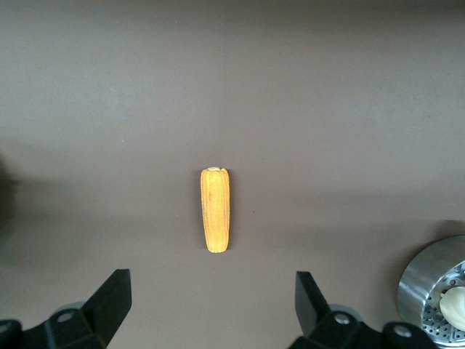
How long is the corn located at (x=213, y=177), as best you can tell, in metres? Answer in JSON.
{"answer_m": 0.157}
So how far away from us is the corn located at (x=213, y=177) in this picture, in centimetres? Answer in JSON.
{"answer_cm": 48.5}
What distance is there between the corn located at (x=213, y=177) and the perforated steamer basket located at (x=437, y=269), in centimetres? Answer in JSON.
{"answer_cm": 41.2}
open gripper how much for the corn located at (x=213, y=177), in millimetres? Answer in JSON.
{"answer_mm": 47}
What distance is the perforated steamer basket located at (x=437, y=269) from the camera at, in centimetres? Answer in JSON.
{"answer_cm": 47.5}
